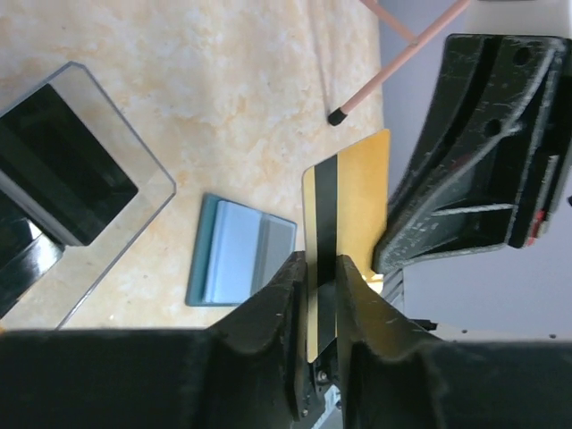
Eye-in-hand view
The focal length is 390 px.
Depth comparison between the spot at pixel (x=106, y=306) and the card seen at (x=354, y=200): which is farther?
the spot at pixel (x=106, y=306)
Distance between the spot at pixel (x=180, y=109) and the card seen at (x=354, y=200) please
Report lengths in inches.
~9.9 in
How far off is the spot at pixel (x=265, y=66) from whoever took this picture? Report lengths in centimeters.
~44.4 cm
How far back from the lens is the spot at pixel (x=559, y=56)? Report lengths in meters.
~0.160 m
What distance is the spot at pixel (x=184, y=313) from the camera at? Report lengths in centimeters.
~35.2 cm
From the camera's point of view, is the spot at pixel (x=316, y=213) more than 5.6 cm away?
yes
